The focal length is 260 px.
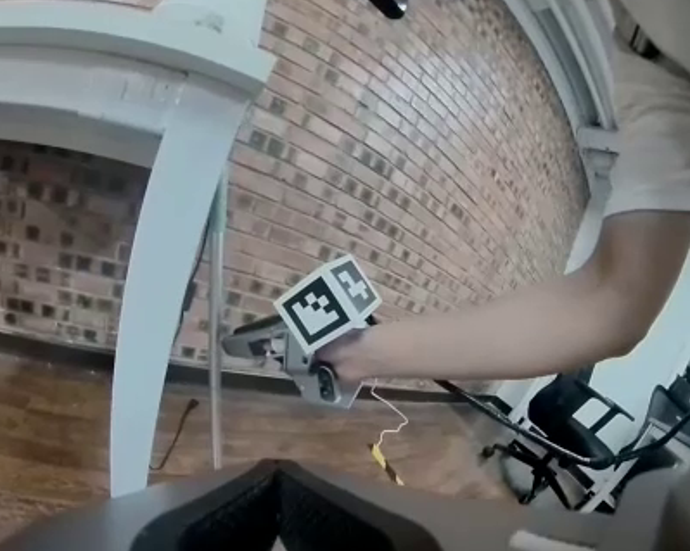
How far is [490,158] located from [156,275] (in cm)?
154.7

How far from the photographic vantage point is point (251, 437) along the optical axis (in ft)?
2.315

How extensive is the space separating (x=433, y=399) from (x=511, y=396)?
1291 millimetres

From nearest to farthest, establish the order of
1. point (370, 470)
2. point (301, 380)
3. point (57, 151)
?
point (301, 380) → point (57, 151) → point (370, 470)

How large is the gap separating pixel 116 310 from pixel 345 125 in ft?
3.113

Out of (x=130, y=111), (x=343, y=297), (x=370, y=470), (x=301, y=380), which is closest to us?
(x=130, y=111)

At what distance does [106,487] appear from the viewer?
0.293 m

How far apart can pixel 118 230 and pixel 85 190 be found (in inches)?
5.82

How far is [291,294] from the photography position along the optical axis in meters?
0.247

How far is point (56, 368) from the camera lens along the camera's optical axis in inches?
18.77

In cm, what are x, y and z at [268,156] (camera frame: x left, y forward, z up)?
(21.1, 75.5, 36.7)

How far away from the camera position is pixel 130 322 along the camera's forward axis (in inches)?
6.85

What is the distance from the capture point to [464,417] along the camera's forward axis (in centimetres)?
175.5

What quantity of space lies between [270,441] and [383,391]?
806 mm

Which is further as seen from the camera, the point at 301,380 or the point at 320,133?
the point at 320,133

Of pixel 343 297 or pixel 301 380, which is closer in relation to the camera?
pixel 343 297

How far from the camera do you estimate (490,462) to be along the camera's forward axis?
1.294m

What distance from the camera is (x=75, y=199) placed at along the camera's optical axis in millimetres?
476

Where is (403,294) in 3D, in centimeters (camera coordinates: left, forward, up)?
(-27.2, 123.5, -8.3)

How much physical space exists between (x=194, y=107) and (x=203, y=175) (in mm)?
52

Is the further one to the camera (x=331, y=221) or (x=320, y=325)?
(x=331, y=221)

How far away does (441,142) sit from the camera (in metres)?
1.097

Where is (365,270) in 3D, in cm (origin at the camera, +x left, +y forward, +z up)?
(-8.3, 107.4, 2.2)
